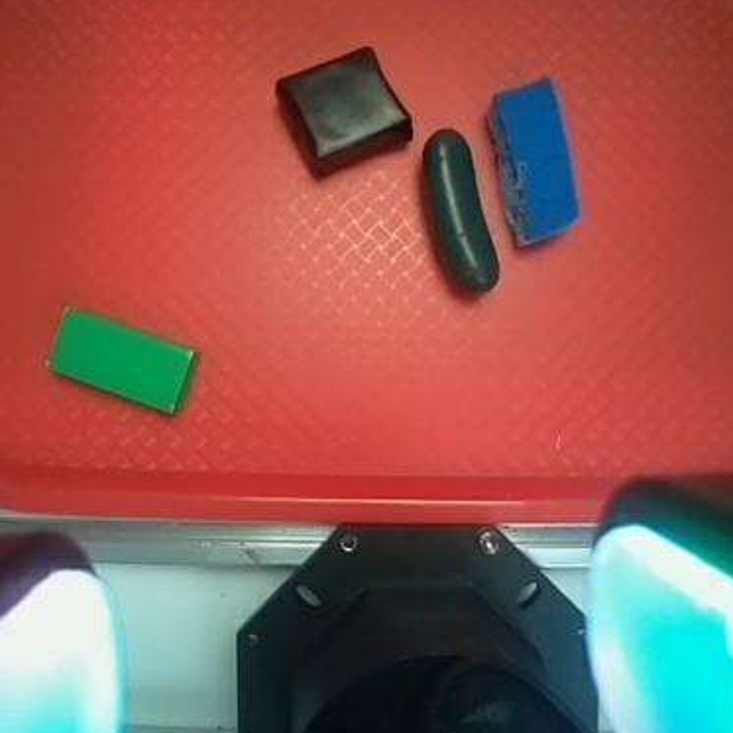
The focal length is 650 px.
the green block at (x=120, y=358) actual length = 6.2 cm.
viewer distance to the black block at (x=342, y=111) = 27.6 cm.
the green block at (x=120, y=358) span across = 3.0 cm.
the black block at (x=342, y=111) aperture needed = 4.6 cm.
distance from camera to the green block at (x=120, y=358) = 27.8 cm.
